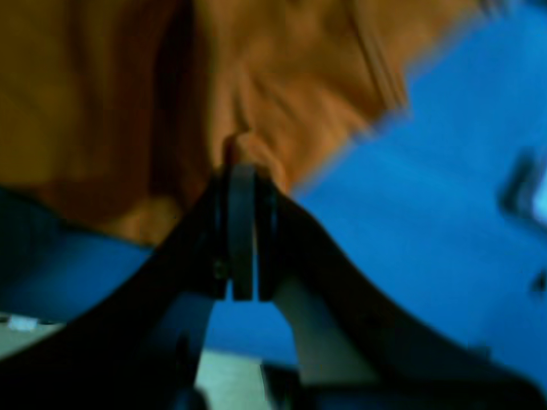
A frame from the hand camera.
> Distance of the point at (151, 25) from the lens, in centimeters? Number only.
14.9
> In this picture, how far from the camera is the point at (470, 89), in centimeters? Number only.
21.4
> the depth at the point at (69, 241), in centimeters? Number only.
15.9
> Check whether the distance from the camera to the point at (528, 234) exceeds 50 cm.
No
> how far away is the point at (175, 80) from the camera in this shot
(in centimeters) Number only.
15.9
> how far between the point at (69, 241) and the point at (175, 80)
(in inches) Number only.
4.0
